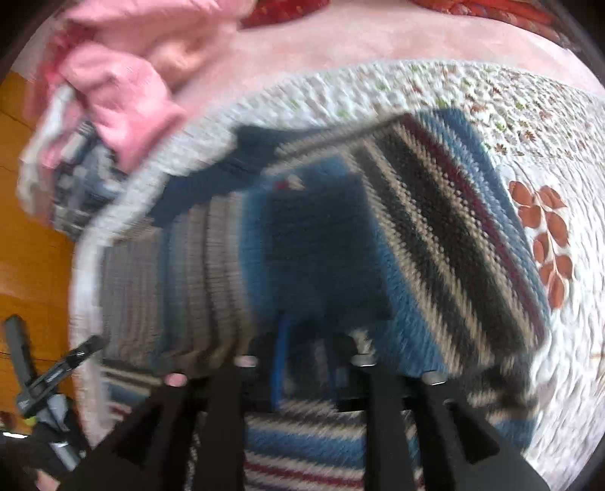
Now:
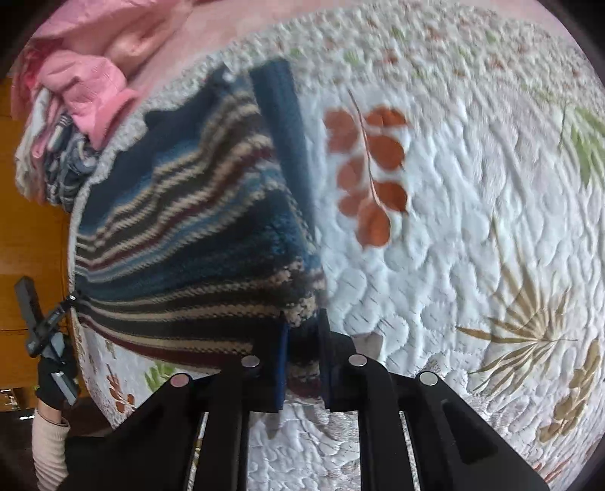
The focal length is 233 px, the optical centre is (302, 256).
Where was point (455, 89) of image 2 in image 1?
[573, 171]
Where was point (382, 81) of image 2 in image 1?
[532, 157]
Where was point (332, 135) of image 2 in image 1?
[521, 208]
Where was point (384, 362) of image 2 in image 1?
[554, 397]
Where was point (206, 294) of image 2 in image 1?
hidden
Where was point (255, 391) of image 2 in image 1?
on the gripper
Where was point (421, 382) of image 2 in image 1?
on the gripper
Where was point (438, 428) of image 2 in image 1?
on the gripper
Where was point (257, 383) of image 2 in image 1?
on the gripper
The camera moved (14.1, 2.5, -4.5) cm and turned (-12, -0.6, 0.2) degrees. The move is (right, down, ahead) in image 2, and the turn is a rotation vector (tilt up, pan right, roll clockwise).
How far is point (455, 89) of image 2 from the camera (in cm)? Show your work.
Same point in image 1: (573, 171)
Lens distortion: too large to triangulate
Depth ~ 10.6 cm
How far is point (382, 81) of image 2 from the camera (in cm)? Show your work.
Same point in image 1: (532, 157)
Lens distortion: too large to triangulate
Depth ~ 12.9 cm
